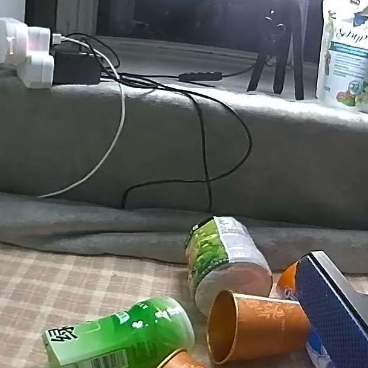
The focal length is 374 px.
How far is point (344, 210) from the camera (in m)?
0.461
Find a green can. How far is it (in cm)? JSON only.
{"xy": [121, 344], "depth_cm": 26.3}
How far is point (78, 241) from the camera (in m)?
0.453
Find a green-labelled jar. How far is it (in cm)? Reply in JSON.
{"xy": [223, 259], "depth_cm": 33.9}
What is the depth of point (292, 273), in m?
0.363
